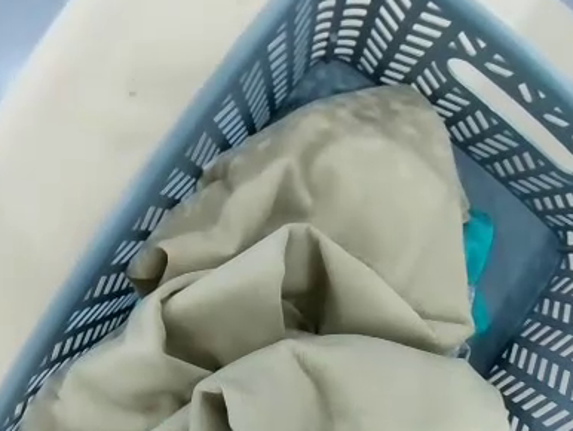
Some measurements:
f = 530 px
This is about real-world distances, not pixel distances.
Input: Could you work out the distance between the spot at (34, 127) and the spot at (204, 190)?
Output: The Euclidean distance from the spot at (34, 127) to the spot at (204, 190) measures 16.0 cm.
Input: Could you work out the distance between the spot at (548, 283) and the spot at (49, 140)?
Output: The Euclidean distance from the spot at (548, 283) to the spot at (49, 140) measures 32.7 cm.
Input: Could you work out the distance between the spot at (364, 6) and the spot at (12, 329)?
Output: The Euclidean distance from the spot at (364, 6) to the spot at (12, 329) measures 28.5 cm.
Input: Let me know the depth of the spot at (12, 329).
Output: From the lens, the spot at (12, 329) is about 31.5 cm away.
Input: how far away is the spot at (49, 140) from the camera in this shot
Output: The picture puts the spot at (49, 140) at a depth of 31.6 cm.
